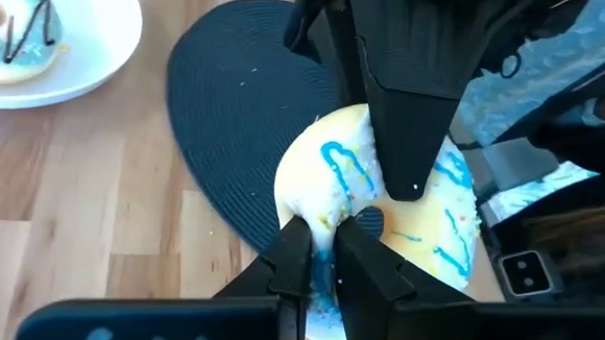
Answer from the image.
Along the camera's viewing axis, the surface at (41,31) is 0.222m out.
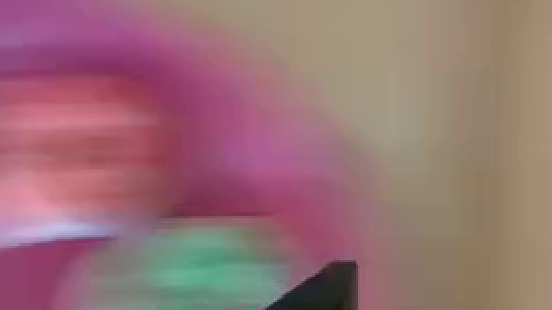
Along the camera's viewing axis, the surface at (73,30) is 0.226m out.
